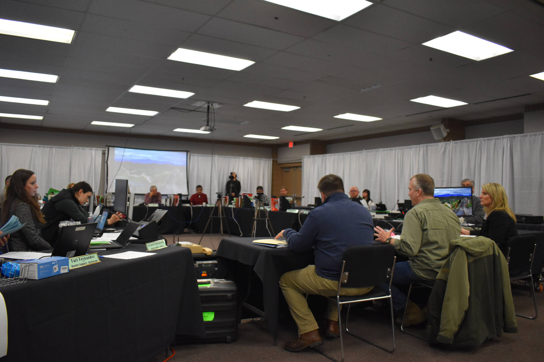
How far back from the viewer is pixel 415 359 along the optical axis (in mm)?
2570

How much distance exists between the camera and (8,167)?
10188 millimetres

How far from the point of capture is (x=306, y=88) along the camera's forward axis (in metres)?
6.26

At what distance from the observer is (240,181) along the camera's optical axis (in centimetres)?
1323

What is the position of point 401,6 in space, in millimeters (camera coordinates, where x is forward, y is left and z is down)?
(3453, -1154, -1564)

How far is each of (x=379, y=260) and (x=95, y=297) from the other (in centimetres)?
174

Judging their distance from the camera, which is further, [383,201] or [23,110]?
[383,201]

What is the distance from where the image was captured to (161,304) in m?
2.28

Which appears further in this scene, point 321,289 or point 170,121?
point 170,121

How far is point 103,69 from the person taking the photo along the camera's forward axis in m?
5.38

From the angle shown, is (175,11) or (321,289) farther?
(175,11)

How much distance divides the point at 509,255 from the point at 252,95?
4.73m

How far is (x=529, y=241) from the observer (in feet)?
11.1

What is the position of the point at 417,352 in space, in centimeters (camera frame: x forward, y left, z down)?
(269, -101, 119)

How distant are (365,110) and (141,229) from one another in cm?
586

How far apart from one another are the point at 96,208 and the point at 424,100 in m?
5.60

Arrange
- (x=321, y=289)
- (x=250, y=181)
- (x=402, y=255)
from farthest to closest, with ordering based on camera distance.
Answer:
1. (x=250, y=181)
2. (x=402, y=255)
3. (x=321, y=289)

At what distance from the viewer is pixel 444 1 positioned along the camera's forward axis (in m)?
3.35

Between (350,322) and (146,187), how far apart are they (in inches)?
380

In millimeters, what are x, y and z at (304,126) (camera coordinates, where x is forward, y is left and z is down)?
(9719, -805, -1376)

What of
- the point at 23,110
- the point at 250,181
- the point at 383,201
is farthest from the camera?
the point at 250,181

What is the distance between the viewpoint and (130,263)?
2014 millimetres

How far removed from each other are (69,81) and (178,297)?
4.96 meters
